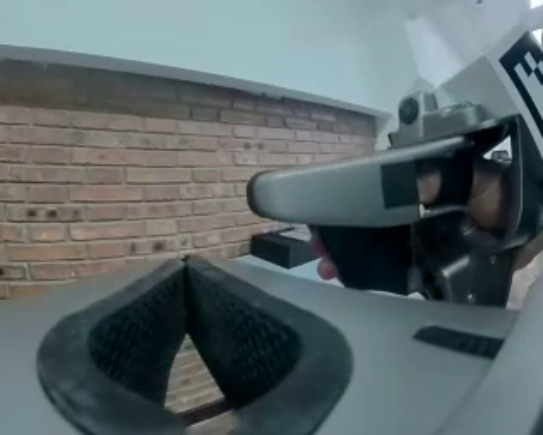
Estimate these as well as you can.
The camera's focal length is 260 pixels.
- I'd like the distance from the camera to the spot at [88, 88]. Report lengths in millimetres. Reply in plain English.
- From the viewpoint of this photo, the spot at [88, 88] is 586 mm away.
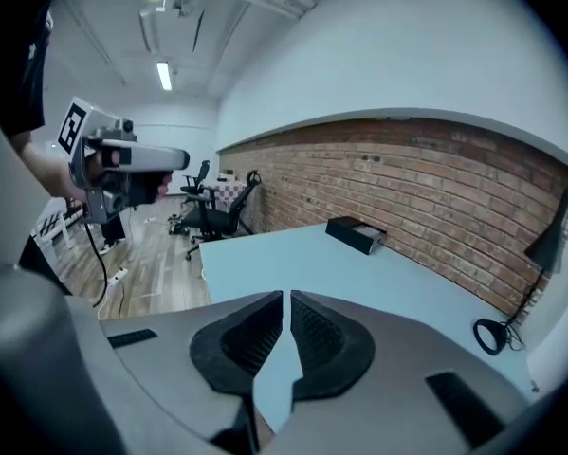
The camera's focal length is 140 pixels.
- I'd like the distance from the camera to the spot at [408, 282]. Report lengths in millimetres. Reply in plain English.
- From the viewpoint of this photo, the spot at [408, 282] is 411 mm away.
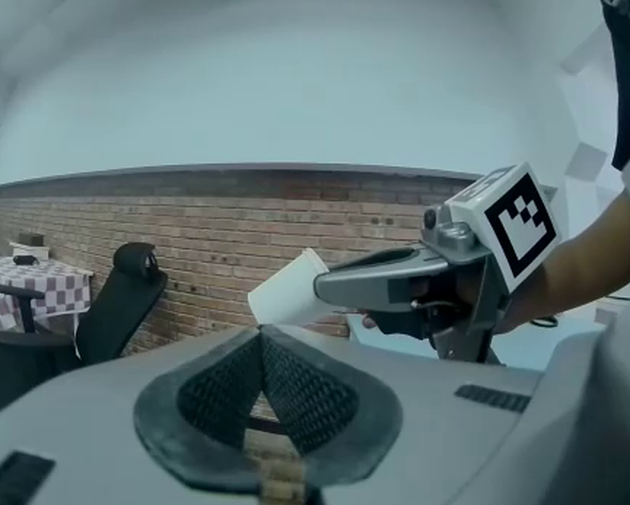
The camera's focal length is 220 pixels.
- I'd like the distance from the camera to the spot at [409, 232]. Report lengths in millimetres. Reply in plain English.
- From the viewpoint of this photo, the spot at [409, 232] is 1071 mm away.
